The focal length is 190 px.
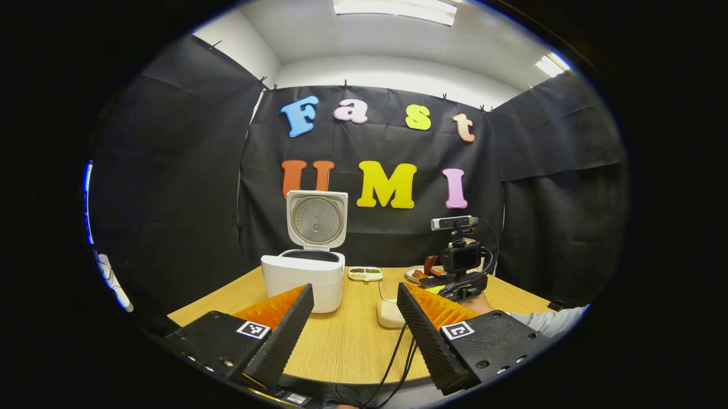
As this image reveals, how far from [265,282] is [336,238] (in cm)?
31.5

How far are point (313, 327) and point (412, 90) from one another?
4.996 feet

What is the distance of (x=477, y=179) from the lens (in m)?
0.970

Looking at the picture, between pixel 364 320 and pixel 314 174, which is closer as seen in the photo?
pixel 364 320

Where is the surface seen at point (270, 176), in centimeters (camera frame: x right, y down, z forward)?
(-52.0, -20.0, 91.3)

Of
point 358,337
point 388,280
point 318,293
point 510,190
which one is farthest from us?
point 510,190

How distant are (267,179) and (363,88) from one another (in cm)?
89.3

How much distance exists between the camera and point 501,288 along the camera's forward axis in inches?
20.51

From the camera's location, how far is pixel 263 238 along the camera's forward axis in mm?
908

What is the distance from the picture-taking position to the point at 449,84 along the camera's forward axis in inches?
41.99

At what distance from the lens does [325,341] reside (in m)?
0.283

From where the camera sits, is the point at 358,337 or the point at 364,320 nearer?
the point at 358,337

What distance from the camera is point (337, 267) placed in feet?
1.316

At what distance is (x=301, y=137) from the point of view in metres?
0.936

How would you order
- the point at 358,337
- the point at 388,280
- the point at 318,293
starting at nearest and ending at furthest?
the point at 358,337 < the point at 318,293 < the point at 388,280

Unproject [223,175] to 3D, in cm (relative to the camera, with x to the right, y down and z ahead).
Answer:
(-73.9, -19.5, 73.7)

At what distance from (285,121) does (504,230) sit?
156.3 centimetres

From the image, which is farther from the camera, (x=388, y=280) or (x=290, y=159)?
(x=290, y=159)

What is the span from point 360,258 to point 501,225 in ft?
2.974

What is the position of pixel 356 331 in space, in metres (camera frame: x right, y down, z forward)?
(-0.016, 0.329, 0.335)

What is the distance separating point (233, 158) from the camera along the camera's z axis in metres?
0.789

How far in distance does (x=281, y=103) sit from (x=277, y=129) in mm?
231

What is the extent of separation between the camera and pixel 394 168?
3.170ft
